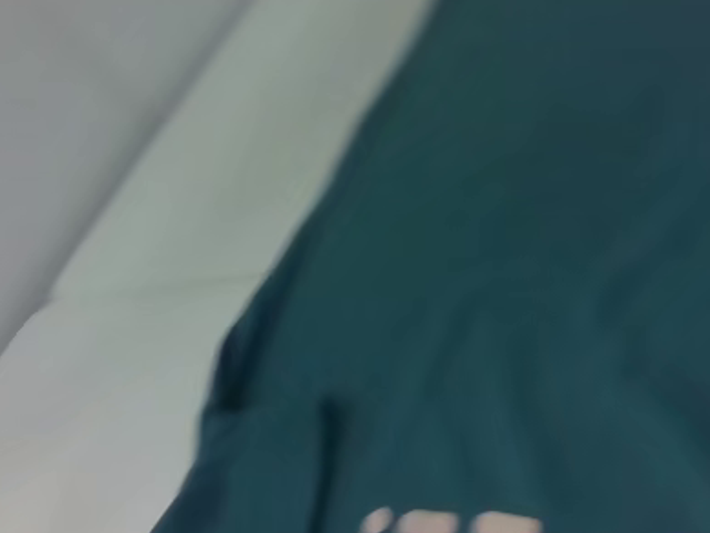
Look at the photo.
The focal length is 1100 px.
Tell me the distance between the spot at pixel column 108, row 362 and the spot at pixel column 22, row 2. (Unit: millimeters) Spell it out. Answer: three hundred eighty-five millimetres
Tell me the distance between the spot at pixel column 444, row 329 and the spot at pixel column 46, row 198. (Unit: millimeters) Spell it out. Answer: five hundred fifty-five millimetres
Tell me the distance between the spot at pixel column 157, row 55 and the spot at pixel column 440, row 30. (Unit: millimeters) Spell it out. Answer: three hundred eighty-two millimetres
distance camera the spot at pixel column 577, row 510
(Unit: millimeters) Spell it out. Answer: four hundred forty-two millimetres
